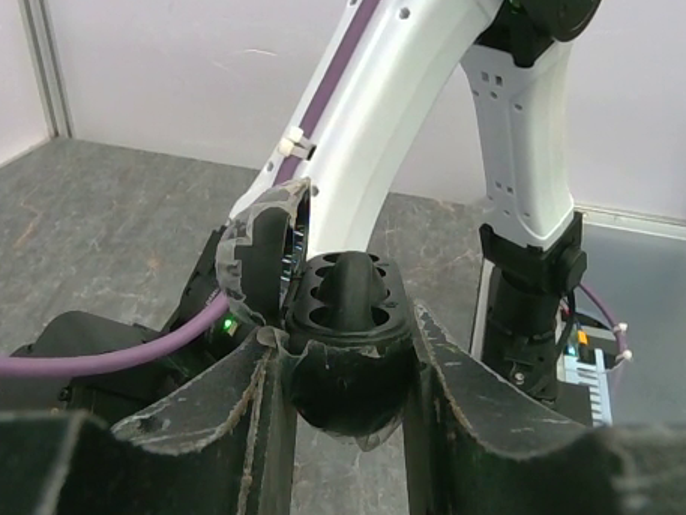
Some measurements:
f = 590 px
Seen from the camera, the point at (183, 422) lies at a depth of 8.3 cm.
The picture puts the point at (287, 30) at a depth of 81.3 cm.
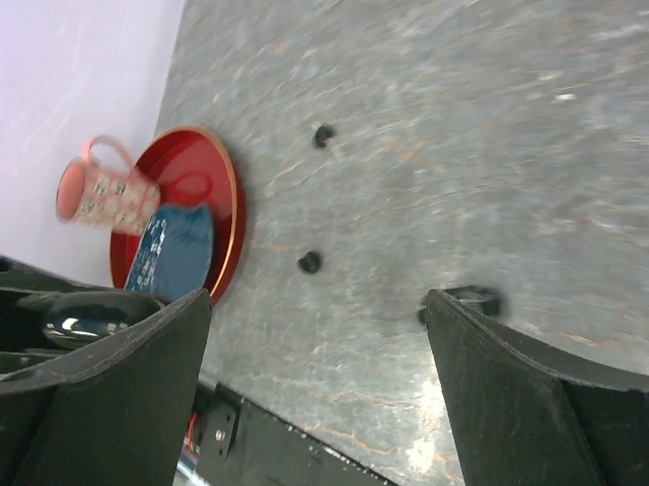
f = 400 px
Seen from the camera, the point at (190, 139) lies at a depth of 58.8 cm.
The picture puts the point at (403, 38) at a depth of 41.1 cm.
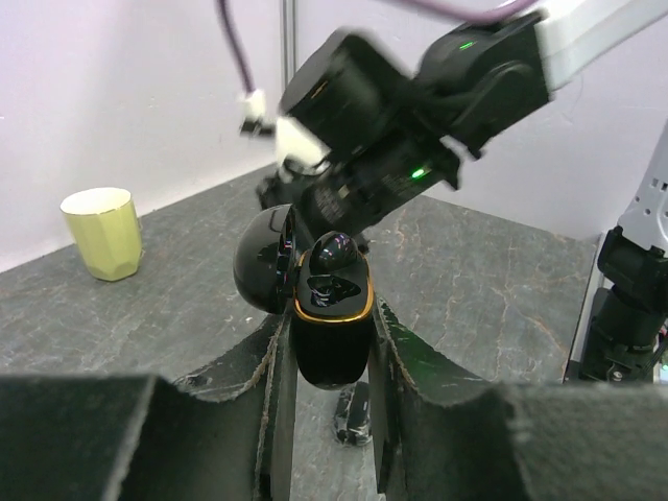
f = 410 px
Seen from the camera, the point at (86, 38) lies at a depth of 60.2 cm.
The picture puts the point at (502, 171) at a depth of 79.3 cm.
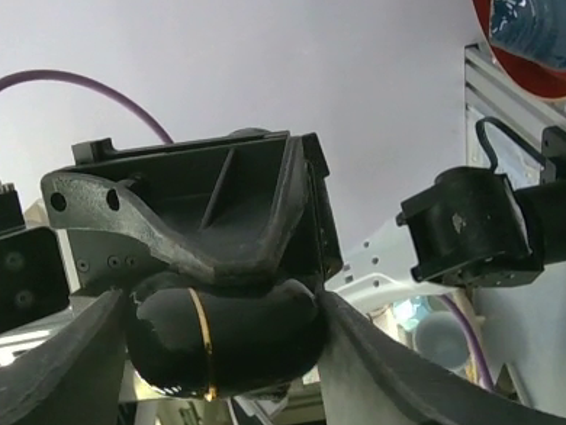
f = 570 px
Seen from the camera, the point at (13, 253) lies at a depth of 23.5 cm.
The picture puts the point at (290, 350) at a depth of 12.5 cm.
